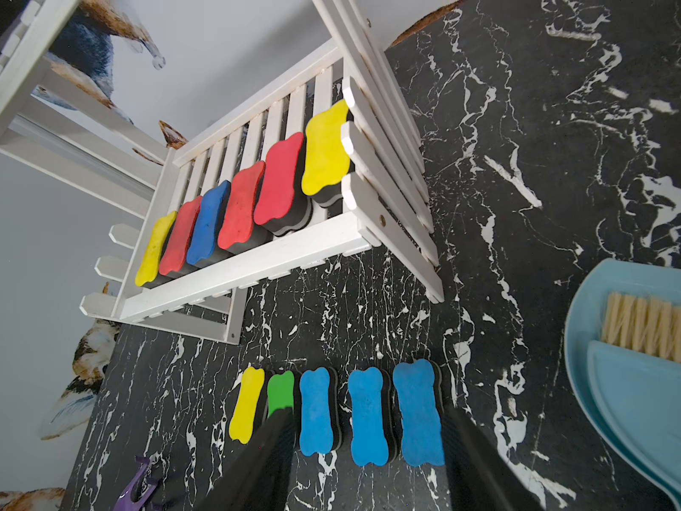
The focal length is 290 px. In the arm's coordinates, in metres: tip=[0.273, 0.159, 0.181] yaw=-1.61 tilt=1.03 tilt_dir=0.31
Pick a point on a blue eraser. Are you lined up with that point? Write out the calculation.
Blue eraser: pixel (413, 377)
Where the gripper would land if lowered vertically: (477, 419)
Gap right in the image ≈ -0.043 m
Gap up in the image ≈ 0.029 m
Image right, in the arm's axes = (cos(yaw), sin(yaw)) = (cos(-1.61), sin(-1.61)) = (-0.039, -0.999)
Image up, in the arm's axes = (-sin(yaw), cos(yaw)) = (0.999, -0.039)
Move = gap right * image right + gap up * image up = -0.043 * (-0.039, -0.999) + 0.029 * (0.999, -0.039) = (0.031, 0.042) m
Goal = tip + move = (0.273, 0.159) + (0.031, 0.042) = (0.304, 0.201) m
Length of the move = sqrt(0.031^2 + 0.042^2) = 0.052 m
Lined up (within 0.02 m)? 0.052 >= 0.02, so no
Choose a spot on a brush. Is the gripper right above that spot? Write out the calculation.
Brush: pixel (668, 336)
Where the gripper would land if lowered vertically: (477, 419)
Gap right in the image ≈ 0.126 m
Gap up in the image ≈ 0.044 m
Image right, in the arm's axes = (cos(yaw), sin(yaw)) = (cos(-1.61), sin(-1.61)) = (-0.039, -0.999)
Image up, in the arm's axes = (-sin(yaw), cos(yaw)) = (0.999, -0.039)
Move = gap right * image right + gap up * image up = 0.126 * (-0.039, -0.999) + 0.044 * (0.999, -0.039) = (0.039, -0.128) m
Goal = tip + move = (0.273, 0.159) + (0.039, -0.128) = (0.312, 0.031) m
Length of the move = sqrt(0.039^2 + (-0.128)^2) = 0.134 m
Lined up (within 0.02 m)? 0.134 >= 0.02, so no
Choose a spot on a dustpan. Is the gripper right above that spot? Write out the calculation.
Dustpan: pixel (666, 410)
Where the gripper would land if lowered vertically: (477, 419)
Gap right in the image ≈ 0.111 m
Gap up in the image ≈ 0.005 m
Image right, in the arm's axes = (cos(yaw), sin(yaw)) = (cos(-1.61), sin(-1.61)) = (-0.039, -0.999)
Image up, in the arm's axes = (-sin(yaw), cos(yaw)) = (0.999, -0.039)
Move = gap right * image right + gap up * image up = 0.111 * (-0.039, -0.999) + 0.005 * (0.999, -0.039) = (0.001, -0.111) m
Goal = tip + move = (0.273, 0.159) + (0.001, -0.111) = (0.274, 0.048) m
Length of the move = sqrt(0.001^2 + (-0.111)^2) = 0.111 m
Lined up (within 0.02 m)? 0.111 >= 0.02, so no
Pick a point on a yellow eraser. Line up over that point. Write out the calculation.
Yellow eraser: pixel (328, 160)
Where the gripper would land if lowered vertically: (477, 419)
Gap right in the image ≈ -0.040 m
Gap up in the image ≈ 0.141 m
Image right, in the arm's axes = (cos(yaw), sin(yaw)) = (cos(-1.61), sin(-1.61)) = (-0.039, -0.999)
Image up, in the arm's axes = (-sin(yaw), cos(yaw)) = (0.999, -0.039)
Move = gap right * image right + gap up * image up = -0.040 * (-0.039, -0.999) + 0.141 * (0.999, -0.039) = (0.142, 0.034) m
Goal = tip + move = (0.273, 0.159) + (0.142, 0.034) = (0.415, 0.193) m
Length of the move = sqrt(0.142^2 + 0.034^2) = 0.146 m
Lined up before the move (within 0.02 m)? 0.146 >= 0.02, so no
